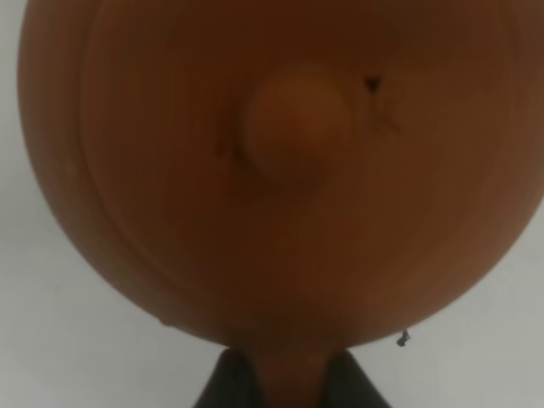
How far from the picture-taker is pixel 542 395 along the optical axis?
0.23 meters

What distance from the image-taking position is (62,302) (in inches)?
9.99

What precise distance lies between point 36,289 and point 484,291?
159 mm

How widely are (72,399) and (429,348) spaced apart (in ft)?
0.43

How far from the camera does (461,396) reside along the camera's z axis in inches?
9.38

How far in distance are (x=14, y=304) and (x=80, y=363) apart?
1.29 inches

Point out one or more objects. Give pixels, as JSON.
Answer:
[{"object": "teapot", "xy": [295, 130]}]

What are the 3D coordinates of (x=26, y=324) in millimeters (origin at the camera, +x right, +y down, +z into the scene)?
(-91, 45, 257)

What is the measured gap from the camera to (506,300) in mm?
229

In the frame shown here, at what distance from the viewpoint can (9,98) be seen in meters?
0.24

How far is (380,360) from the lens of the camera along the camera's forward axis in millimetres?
242

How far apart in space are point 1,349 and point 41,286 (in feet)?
0.10

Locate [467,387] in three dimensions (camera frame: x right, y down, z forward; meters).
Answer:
(0.067, 0.062, 0.237)

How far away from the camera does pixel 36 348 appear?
0.26 metres

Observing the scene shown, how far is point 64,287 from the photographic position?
0.828 feet
